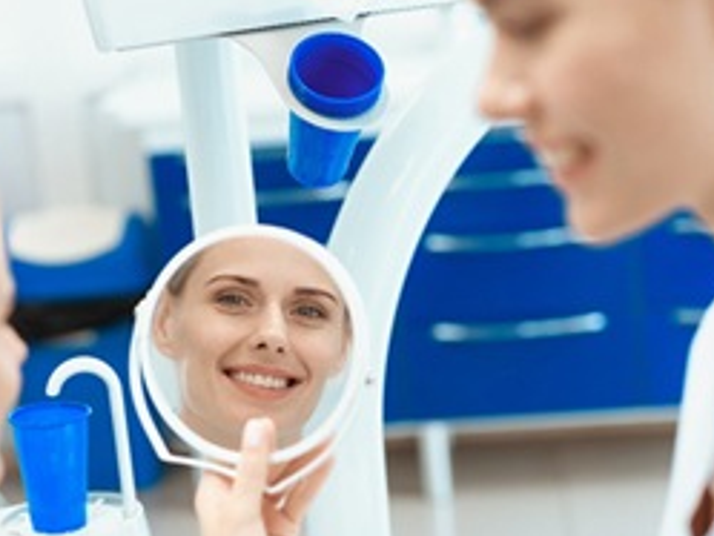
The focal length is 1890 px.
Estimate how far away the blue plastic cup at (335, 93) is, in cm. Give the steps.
Opposite edges: (329, 31), (329, 188)
Physical span: about 12.7 cm
Span in pixels = 188 - 31 = 157 px
Depth = focal length * physical span / span in pixels = 1890 * 12.7 / 157 = 152.9 cm
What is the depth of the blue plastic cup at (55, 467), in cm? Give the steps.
Opposite edges: (50, 399), (50, 534)
Physical span: about 11.2 cm
Span in pixels = 534 - 399 = 135 px
Depth = focal length * physical span / span in pixels = 1890 * 11.2 / 135 = 156.8 cm
